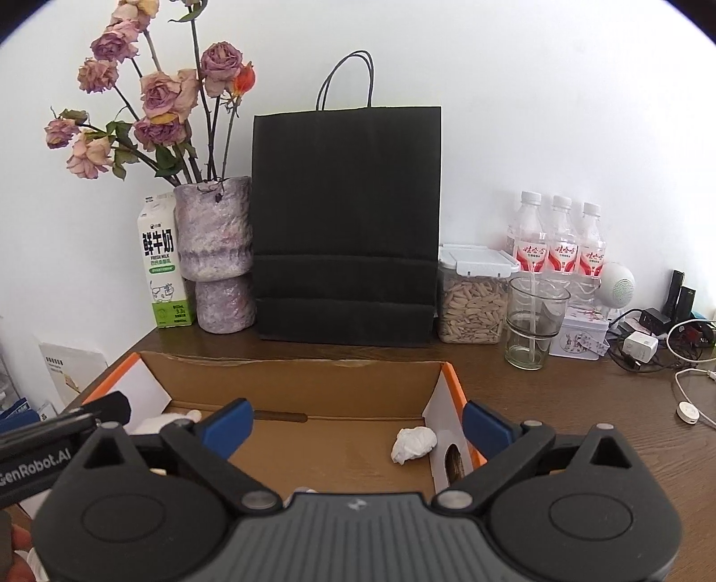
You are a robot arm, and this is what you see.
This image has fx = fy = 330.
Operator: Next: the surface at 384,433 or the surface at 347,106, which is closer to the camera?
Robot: Looks like the surface at 384,433.
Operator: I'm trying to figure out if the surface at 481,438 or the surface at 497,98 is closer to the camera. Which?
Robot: The closer one is the surface at 481,438.
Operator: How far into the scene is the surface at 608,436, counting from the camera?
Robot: I'd estimate 6.8 cm.
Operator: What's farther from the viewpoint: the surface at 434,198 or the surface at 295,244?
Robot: The surface at 295,244, I'd say.
